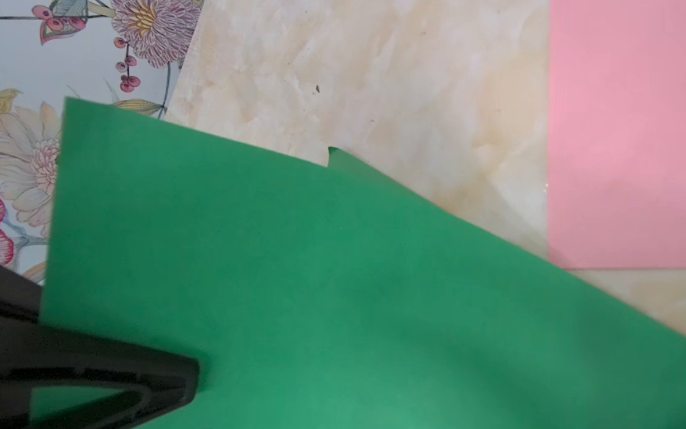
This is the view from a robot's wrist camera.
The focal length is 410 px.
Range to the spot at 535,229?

12.0 cm

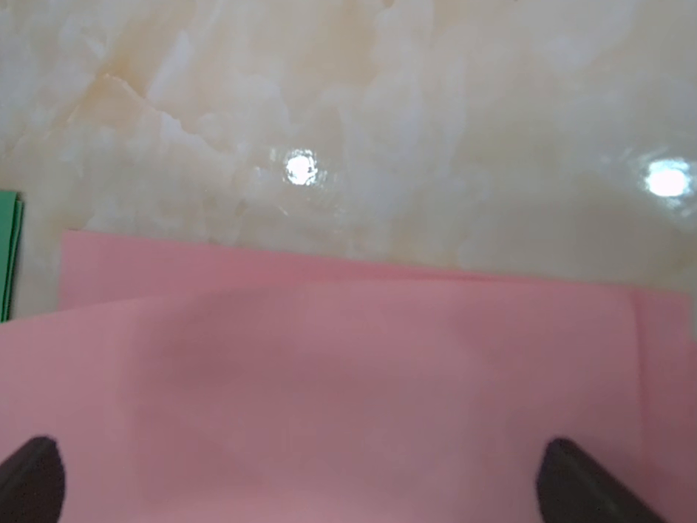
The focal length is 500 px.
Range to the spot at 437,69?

11.6 cm

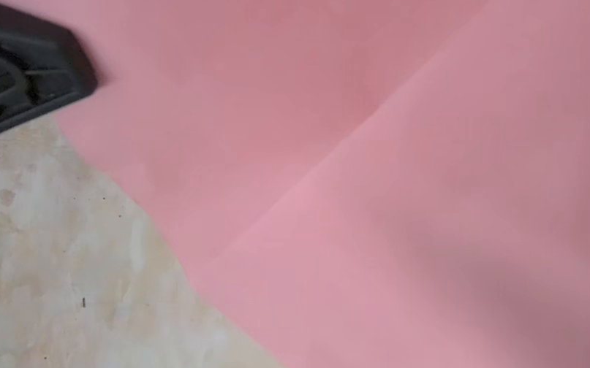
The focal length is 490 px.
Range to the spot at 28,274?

39.0 cm

